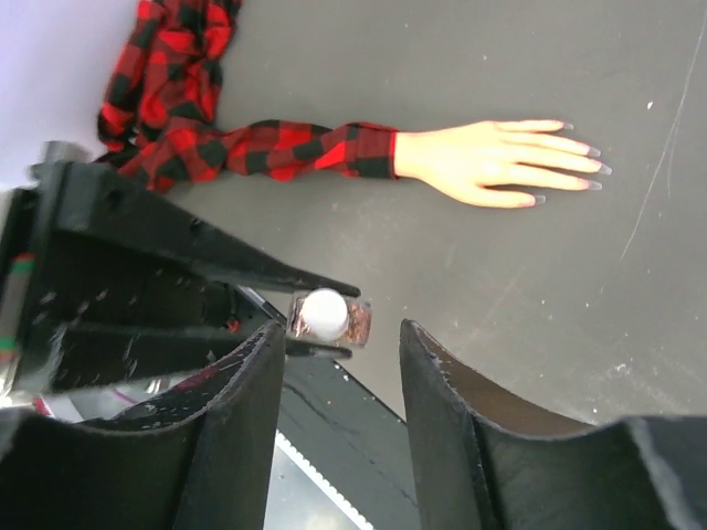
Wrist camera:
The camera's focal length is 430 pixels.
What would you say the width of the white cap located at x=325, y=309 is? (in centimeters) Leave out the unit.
1.9
